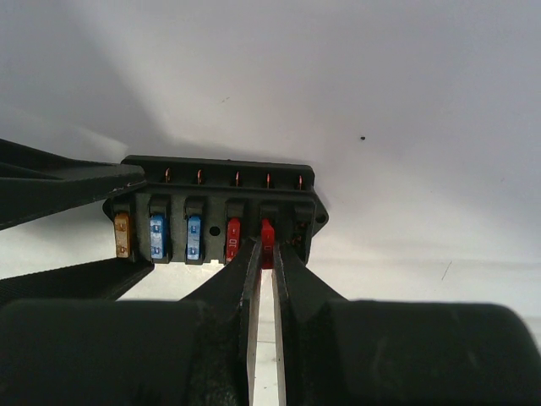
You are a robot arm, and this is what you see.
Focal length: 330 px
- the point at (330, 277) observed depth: 19.7 centimetres
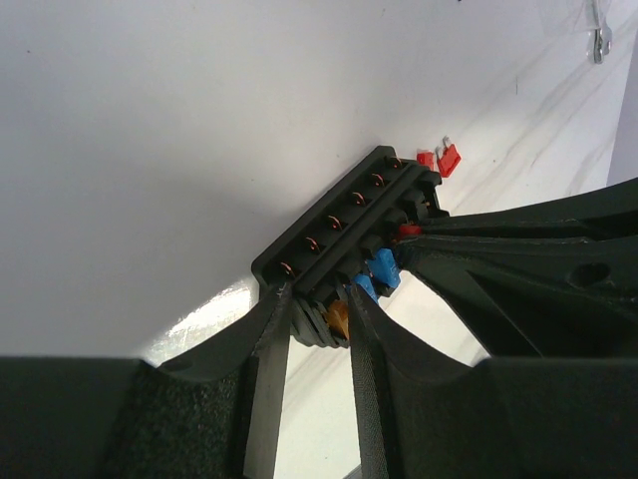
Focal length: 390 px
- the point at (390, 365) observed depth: 7.4 centimetres
